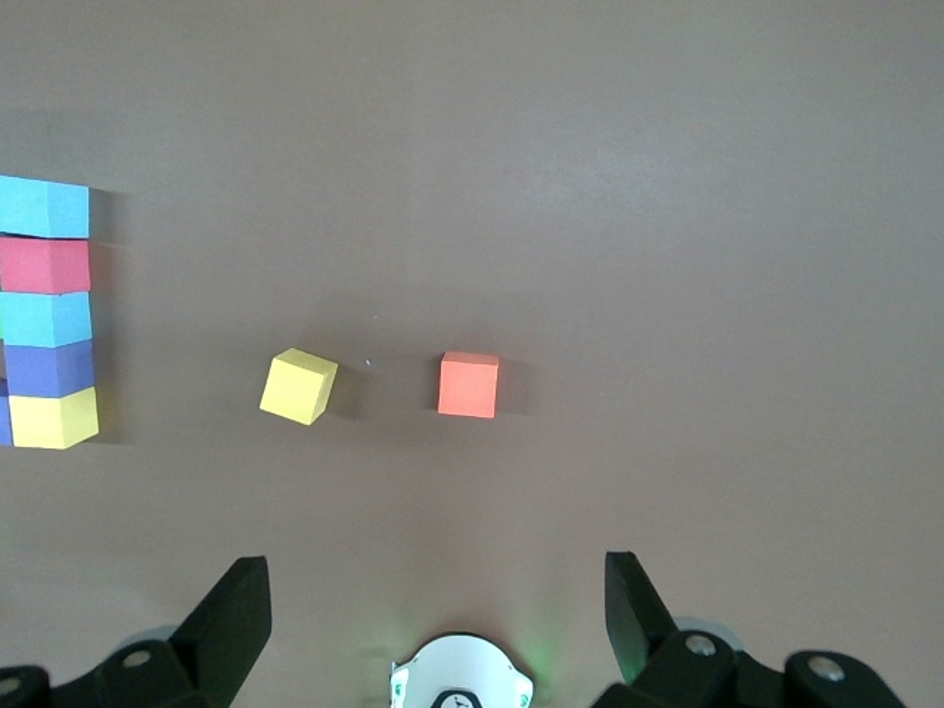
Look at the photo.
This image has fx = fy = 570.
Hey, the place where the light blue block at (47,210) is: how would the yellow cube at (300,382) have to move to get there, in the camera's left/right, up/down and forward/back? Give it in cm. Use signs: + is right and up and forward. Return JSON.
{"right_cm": -26.5, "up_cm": 18.6, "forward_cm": -2.5}

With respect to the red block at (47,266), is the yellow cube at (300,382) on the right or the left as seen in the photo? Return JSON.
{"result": "right"}

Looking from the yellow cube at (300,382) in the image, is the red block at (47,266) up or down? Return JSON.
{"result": "up"}

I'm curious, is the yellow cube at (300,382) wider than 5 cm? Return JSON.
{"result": true}

